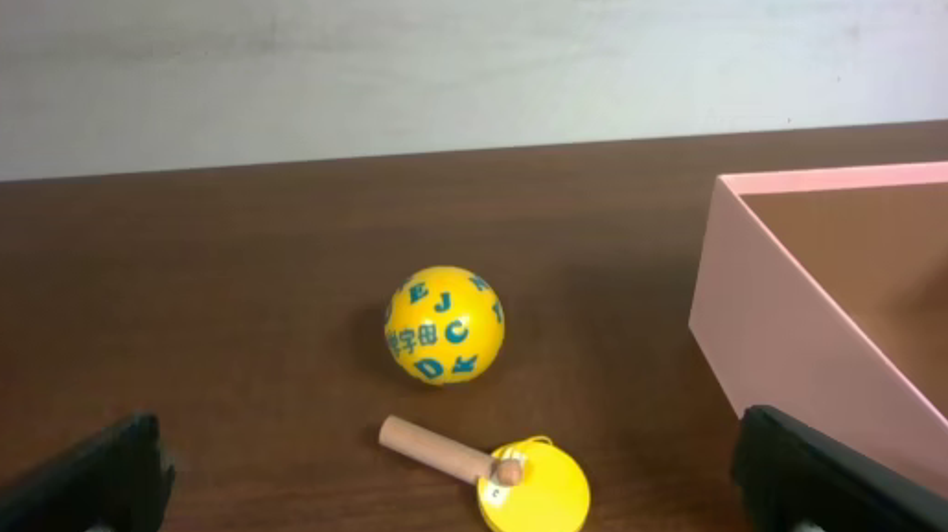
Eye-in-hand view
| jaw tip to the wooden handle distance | 20 centimeters |
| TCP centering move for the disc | right by 3 centimeters, down by 15 centimeters |
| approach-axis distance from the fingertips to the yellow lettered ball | 20 centimeters |
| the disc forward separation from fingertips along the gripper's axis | 11 centimeters |
